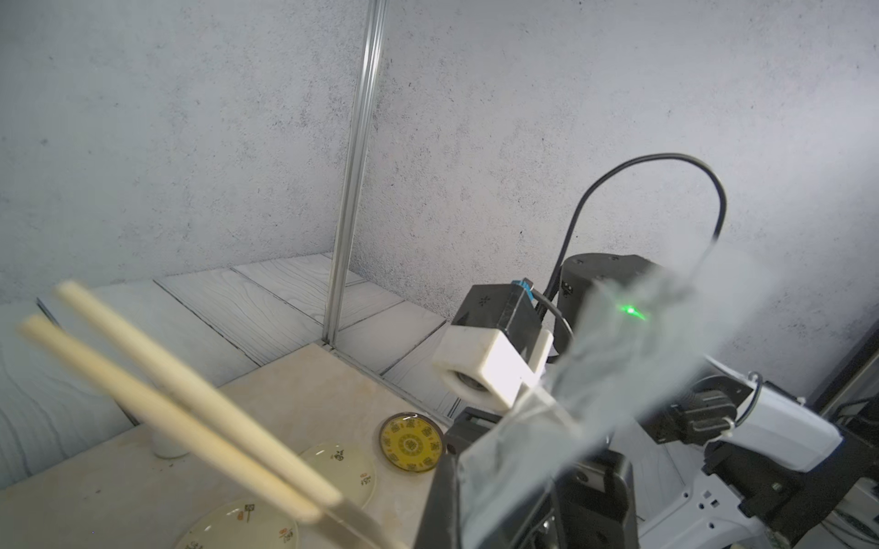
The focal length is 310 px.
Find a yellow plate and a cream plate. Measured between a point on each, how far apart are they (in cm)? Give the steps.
Yellow plate: at (410, 435), depth: about 68.1 cm
Cream plate: at (340, 462), depth: about 58.2 cm
Difference in the image plane: about 12.1 cm
Depth difference = 68.1 - 58.2 = 9.9 cm
Distance = sqrt(difference in the image plane^2 + depth difference^2) = sqrt(12.1^2 + 9.9^2) = 15.6 cm
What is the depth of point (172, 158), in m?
0.459
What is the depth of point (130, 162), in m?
0.421
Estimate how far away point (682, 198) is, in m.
0.527
